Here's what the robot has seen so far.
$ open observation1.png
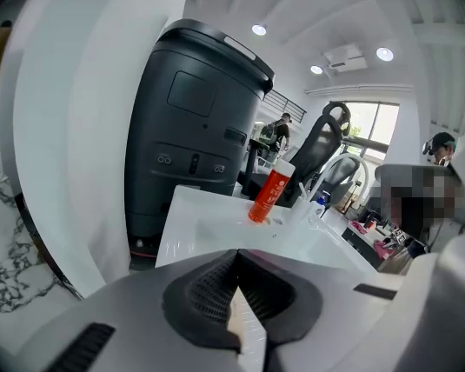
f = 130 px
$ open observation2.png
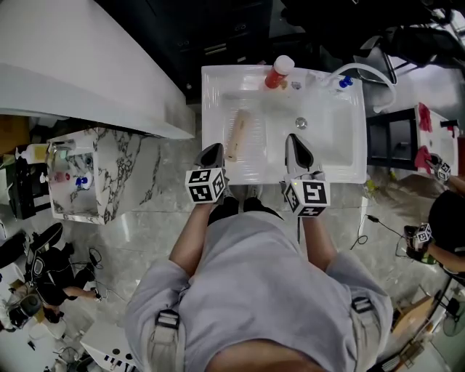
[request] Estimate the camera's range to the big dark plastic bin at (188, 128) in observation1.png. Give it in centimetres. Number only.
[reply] 43.9
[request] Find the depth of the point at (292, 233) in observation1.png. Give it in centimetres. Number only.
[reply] 47.0
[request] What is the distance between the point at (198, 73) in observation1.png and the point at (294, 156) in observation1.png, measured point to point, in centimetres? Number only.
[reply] 60.8
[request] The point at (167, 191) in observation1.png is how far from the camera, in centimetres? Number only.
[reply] 49.9
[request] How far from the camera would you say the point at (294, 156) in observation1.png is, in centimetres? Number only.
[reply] 69.2
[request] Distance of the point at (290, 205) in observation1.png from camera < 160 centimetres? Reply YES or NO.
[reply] YES.
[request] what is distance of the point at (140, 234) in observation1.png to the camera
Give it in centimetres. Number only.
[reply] 52.7
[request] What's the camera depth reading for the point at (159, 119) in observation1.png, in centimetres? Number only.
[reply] 38.4
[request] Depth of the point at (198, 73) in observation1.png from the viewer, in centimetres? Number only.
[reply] 36.1
